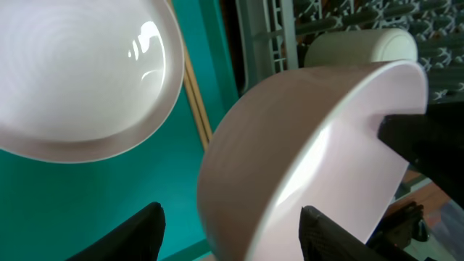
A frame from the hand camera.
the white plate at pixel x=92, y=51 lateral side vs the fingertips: left
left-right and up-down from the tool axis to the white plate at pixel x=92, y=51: 0.127 m left, then 0.044 m up
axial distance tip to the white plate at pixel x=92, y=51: 0.151 m
